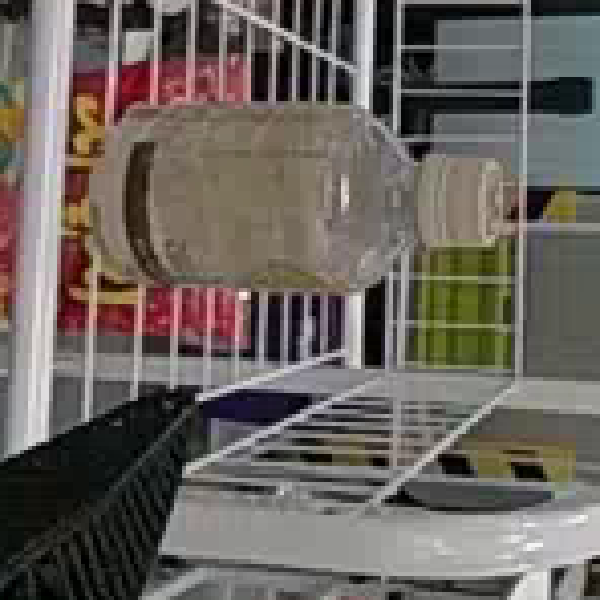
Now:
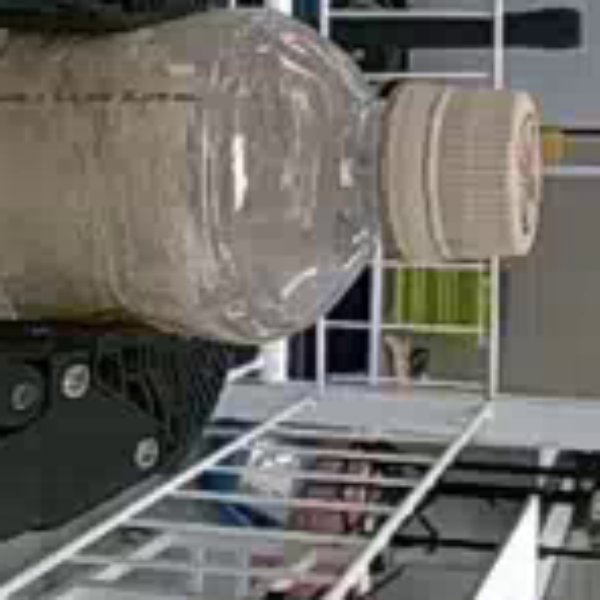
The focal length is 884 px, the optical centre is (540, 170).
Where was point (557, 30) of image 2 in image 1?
[574, 97]
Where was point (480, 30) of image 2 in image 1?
[501, 96]
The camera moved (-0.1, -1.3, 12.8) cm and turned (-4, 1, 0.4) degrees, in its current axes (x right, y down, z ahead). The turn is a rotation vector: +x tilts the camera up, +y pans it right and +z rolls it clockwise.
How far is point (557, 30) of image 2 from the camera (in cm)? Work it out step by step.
Same point in image 1: (574, 97)
Lens distortion: small
With the camera's turn undone = (574, 97) rotated by (4, -1, -0.4) degrees = (558, 34)
Disparity in y = 34 − 30 = 4 px, too small to triangulate
Estimated depth ≈ 156.5 cm
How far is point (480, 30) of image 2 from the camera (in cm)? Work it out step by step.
Same point in image 1: (501, 96)
Lens distortion: small
With the camera's turn undone = (501, 96) rotated by (4, -1, -0.4) degrees = (484, 34)
Disparity in x = 484 − 480 = 4 px, too small to triangulate
Estimated depth ≈ 160.1 cm
